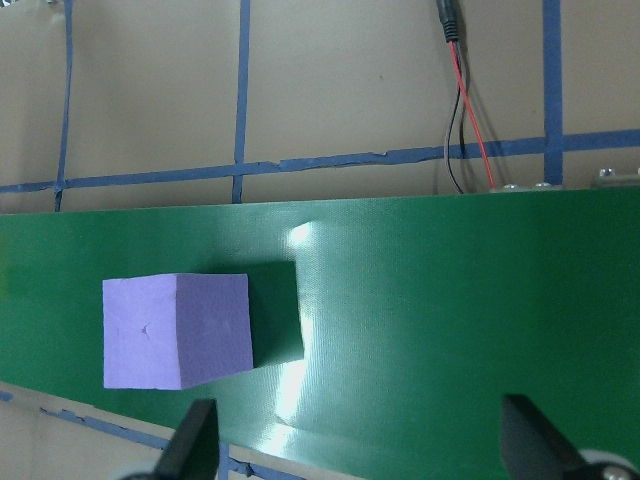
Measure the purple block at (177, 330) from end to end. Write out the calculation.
Actual size ≈ 8.4 cm
Endpoints: (104, 332), (249, 330)
Size in pixels = sqrt((249 - 104)^2 + (332 - 330)^2) = 145 px
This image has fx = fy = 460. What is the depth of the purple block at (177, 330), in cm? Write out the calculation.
Depth = focal length * actual size / size in pixels = 460 * 8.4 / 145 = 26.6 cm
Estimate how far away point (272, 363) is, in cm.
28.2
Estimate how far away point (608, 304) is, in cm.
20.4
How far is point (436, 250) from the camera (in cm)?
24.1
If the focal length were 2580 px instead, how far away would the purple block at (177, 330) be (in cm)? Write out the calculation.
Depth = focal length * actual size / size in pixels = 2580 * 8.4 / 145 = 149.5 cm
